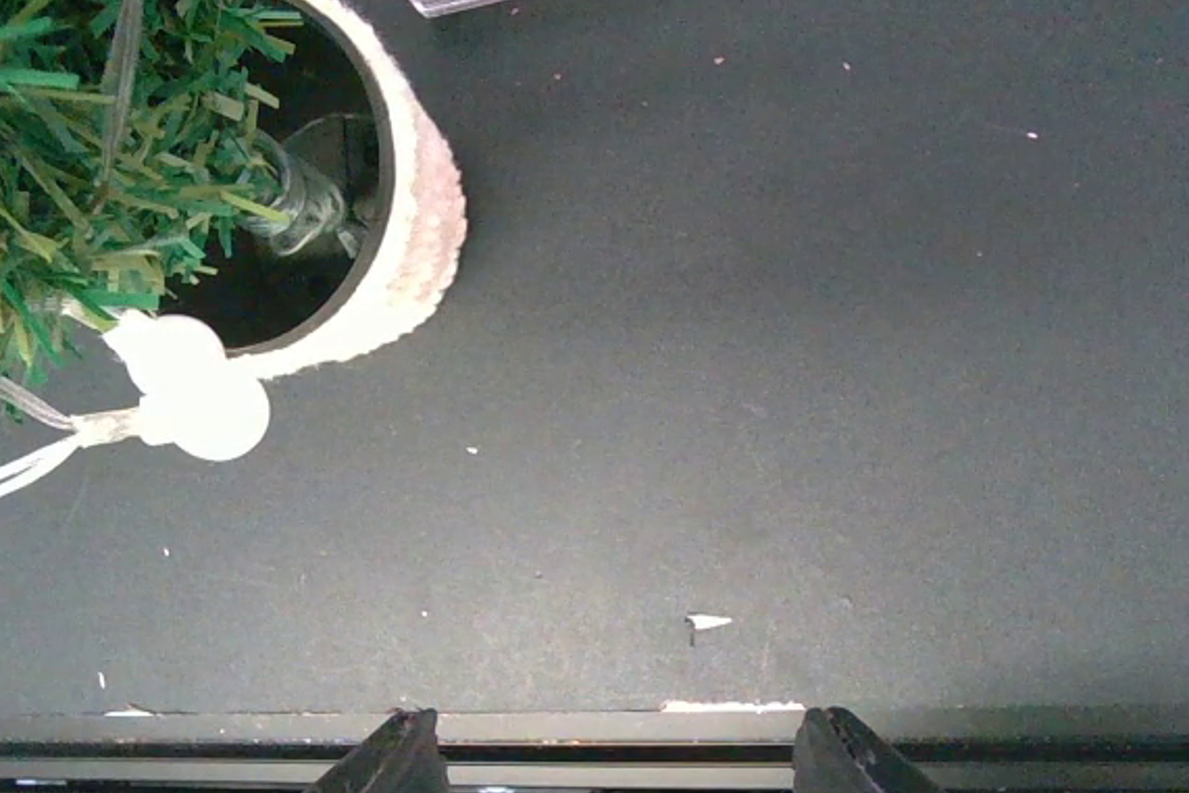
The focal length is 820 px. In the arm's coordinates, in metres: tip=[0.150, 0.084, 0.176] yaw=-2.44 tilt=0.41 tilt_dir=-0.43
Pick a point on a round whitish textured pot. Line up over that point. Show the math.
Round whitish textured pot: at (394, 284)
Spot straight below the gripper: (713, 528)
Gap right in the picture ≈ -0.081 m
Gap up in the picture ≈ 0.073 m
Picture right, in the arm's axes = (cos(yaw), sin(yaw)) = (cos(-2.44), sin(-2.44)) = (-0.764, -0.645)
Picture up, in the arm's axes = (-sin(yaw), cos(yaw)) = (0.645, -0.764)
Move = gap right × picture right + gap up × picture up = -0.081 × (-0.764, -0.645) + 0.073 × (0.645, -0.764) = (0.109, -0.004) m
Target = tip + move = (0.150, 0.084) + (0.109, -0.004) = (0.259, 0.080) m
Length of the move = √(0.109² + (-0.004)²) = 0.109 m
Lined up before the move (within 0.02 m)? 0.109 ≥ 0.02, so no
